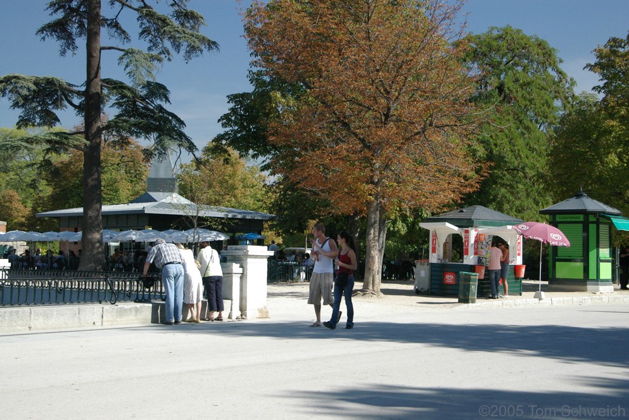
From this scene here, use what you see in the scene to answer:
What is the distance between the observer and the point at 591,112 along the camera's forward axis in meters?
37.6

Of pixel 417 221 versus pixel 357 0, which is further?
pixel 417 221

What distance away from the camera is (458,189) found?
80.4 ft

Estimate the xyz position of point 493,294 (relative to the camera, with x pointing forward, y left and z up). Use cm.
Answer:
(2300, -591, -279)

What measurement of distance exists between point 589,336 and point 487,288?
11.0 meters

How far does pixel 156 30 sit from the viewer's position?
27.1 metres

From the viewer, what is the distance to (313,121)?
22.7 meters

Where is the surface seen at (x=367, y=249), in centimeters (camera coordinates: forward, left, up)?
(2367, -181, -136)

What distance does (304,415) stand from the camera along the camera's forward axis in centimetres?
613

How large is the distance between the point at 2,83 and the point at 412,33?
13.8 metres

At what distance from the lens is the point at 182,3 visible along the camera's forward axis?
1123 inches

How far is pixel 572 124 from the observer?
36.8 metres

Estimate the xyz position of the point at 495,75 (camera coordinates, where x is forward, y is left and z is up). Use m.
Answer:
(41.72, -10.83, 8.06)

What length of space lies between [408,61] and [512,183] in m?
19.0

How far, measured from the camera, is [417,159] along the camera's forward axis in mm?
24266

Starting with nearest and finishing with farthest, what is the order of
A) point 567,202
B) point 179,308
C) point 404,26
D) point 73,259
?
point 179,308 < point 404,26 < point 567,202 < point 73,259

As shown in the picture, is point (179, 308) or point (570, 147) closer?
point (179, 308)

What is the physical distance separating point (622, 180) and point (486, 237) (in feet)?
39.2

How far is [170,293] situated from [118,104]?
1536cm

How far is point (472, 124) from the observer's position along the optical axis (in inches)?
881

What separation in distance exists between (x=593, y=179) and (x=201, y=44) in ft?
66.9

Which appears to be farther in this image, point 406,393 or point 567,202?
point 567,202

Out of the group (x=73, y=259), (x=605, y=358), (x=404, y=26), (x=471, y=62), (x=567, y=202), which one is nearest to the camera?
(x=605, y=358)
